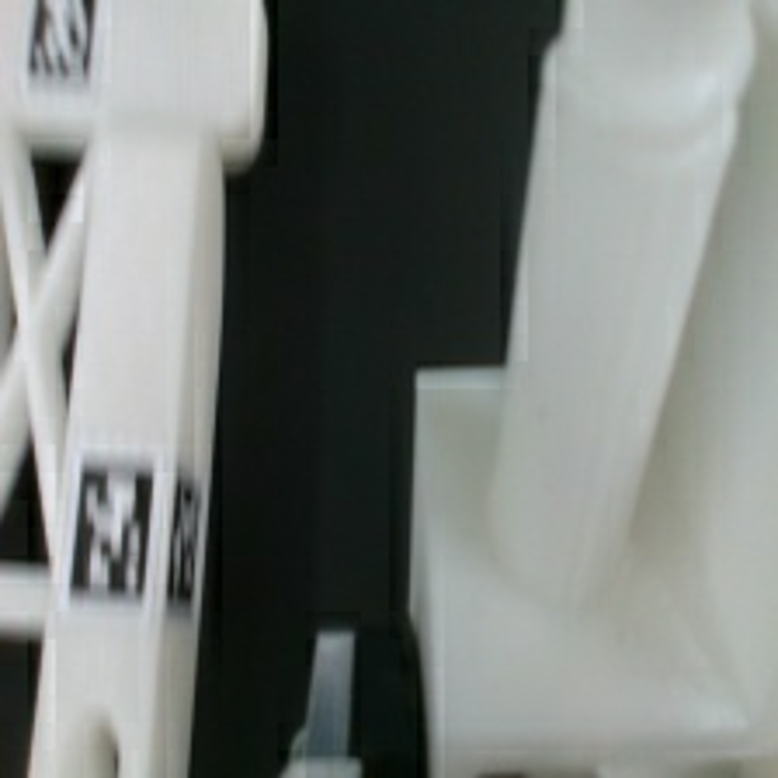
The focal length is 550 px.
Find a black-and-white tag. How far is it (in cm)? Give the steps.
Location: (57, 43)
Endpoints: (32, 43), (92, 43)
Apparent size = 92 - 32 = 60 px
Real size ≈ 1.9 cm
Distance from the camera = focal length × real size / apparent size = 550 × 1.9 / 60 = 17.4 cm
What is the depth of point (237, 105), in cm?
17.3
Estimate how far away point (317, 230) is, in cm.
18.9
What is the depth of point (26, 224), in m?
0.170
